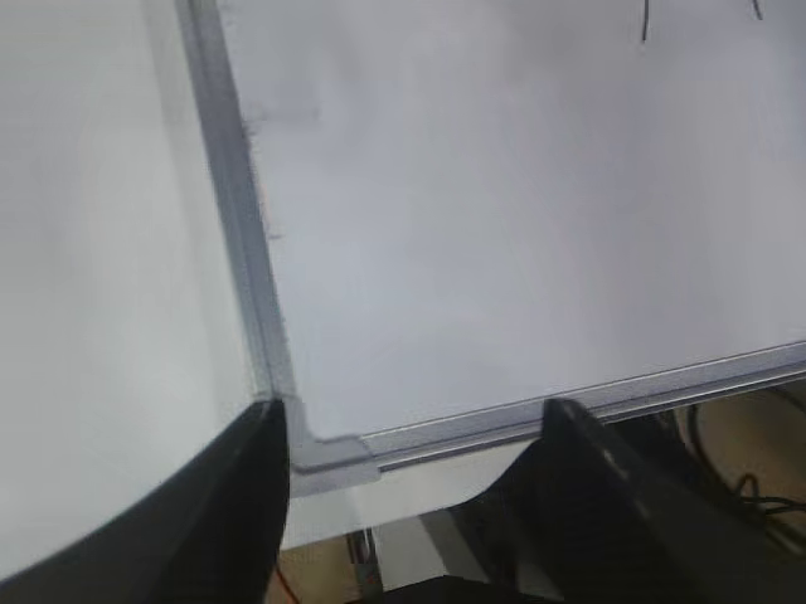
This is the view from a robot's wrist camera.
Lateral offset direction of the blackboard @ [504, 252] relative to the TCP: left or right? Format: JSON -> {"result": "right"}
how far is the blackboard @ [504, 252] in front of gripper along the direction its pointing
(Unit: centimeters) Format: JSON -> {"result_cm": 17.3}
